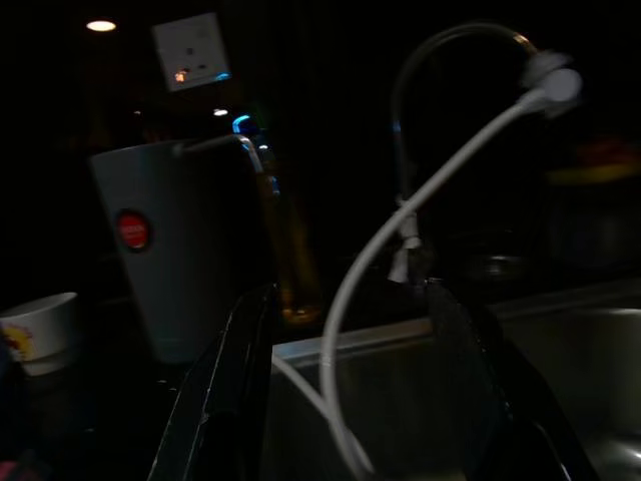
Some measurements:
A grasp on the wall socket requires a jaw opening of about 8 centimetres.
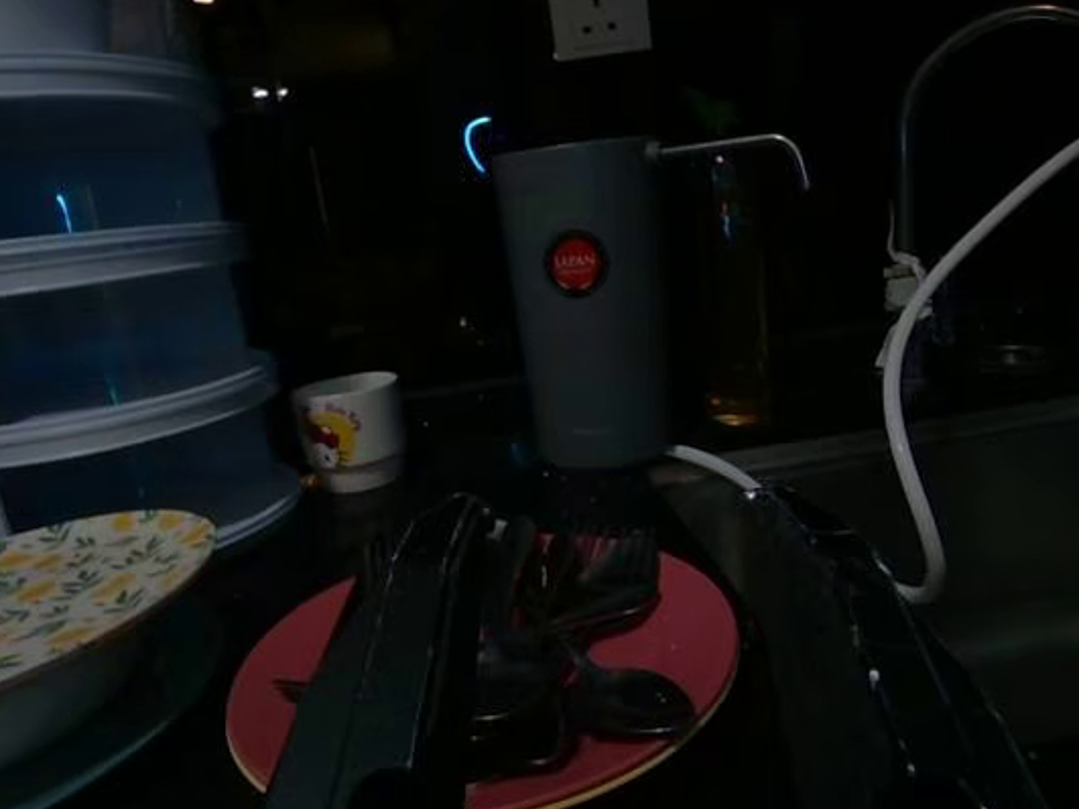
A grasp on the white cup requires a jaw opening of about 8 centimetres.
